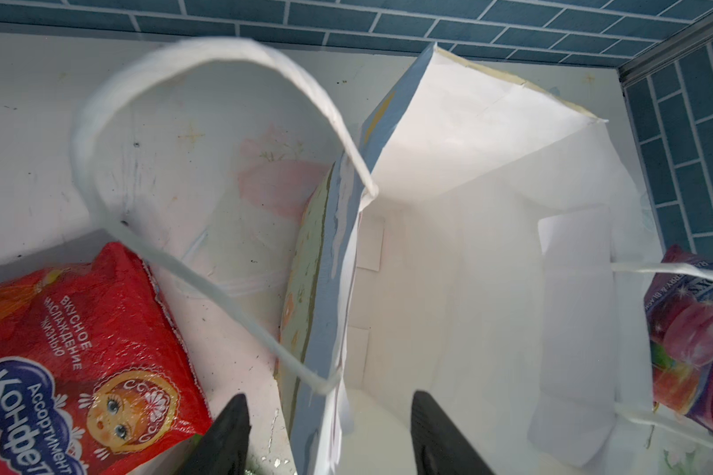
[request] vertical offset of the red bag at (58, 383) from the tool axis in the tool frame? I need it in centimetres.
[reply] down: 13.2
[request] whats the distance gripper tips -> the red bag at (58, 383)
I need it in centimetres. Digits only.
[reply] 28.4
